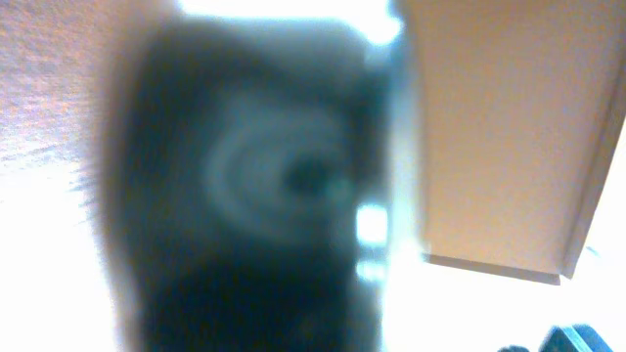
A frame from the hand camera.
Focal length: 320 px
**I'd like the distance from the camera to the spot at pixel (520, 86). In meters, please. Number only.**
0.786

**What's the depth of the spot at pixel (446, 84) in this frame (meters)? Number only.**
0.808

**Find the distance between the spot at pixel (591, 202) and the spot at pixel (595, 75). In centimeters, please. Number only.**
31.8

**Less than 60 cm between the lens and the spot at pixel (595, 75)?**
Nope.

